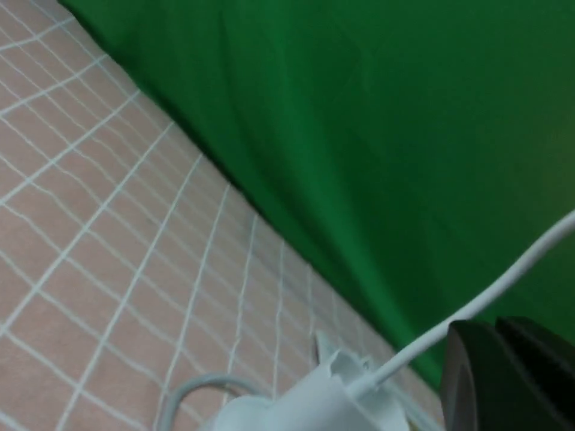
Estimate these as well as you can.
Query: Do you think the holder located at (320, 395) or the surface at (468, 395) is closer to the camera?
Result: Going with the surface at (468, 395).
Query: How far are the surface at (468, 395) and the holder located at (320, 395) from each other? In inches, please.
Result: Around 9.6in.
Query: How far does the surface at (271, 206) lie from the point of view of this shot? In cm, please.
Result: The surface at (271, 206) sits about 69.1cm away.
